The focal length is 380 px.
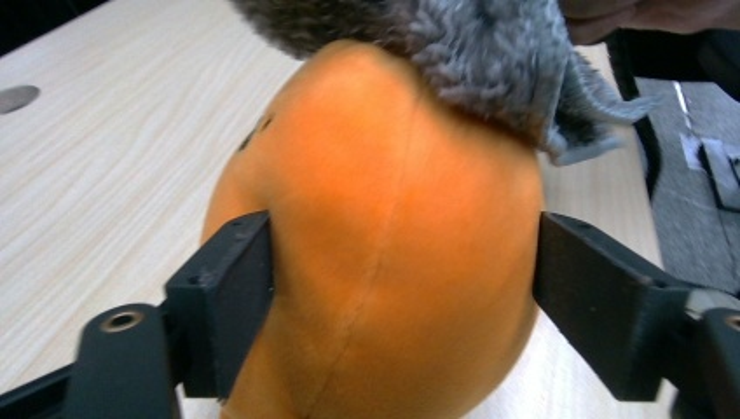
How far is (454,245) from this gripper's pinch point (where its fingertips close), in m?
0.04

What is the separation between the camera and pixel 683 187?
1.08 metres

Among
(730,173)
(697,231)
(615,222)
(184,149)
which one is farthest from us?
(730,173)

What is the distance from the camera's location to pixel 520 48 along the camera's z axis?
0.09 m

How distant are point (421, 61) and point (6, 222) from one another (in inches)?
11.62

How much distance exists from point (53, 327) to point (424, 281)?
0.696 feet

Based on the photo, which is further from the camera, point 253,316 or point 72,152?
point 72,152

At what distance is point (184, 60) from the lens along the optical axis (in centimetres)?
37.2

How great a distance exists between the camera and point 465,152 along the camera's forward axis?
81mm

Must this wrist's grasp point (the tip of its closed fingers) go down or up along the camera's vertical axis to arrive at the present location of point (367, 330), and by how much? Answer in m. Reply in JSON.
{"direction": "down", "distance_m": 0.018}

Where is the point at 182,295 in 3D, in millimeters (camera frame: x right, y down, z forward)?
(-31, 14, 62)

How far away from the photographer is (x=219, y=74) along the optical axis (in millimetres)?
350

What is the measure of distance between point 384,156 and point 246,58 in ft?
1.13

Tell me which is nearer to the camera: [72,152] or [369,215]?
[369,215]

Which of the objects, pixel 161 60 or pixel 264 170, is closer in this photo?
pixel 264 170

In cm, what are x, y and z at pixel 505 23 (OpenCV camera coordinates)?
(3.2, -4.4, 8.8)

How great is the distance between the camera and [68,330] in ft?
0.62

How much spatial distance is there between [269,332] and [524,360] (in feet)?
0.42

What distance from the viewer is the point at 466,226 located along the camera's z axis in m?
0.08

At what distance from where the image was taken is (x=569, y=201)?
0.759 feet

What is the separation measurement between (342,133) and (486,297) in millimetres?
47

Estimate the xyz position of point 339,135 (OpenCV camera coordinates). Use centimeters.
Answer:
(-0.6, -1.6, 7.9)

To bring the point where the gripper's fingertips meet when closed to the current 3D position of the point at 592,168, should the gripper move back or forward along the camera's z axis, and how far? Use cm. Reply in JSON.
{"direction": "forward", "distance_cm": 13.6}

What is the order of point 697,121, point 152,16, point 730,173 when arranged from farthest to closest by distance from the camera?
point 697,121, point 730,173, point 152,16

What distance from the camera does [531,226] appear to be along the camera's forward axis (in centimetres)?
9.1

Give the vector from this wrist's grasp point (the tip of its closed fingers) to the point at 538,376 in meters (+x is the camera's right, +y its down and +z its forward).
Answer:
(0.065, 0.066, 0.052)
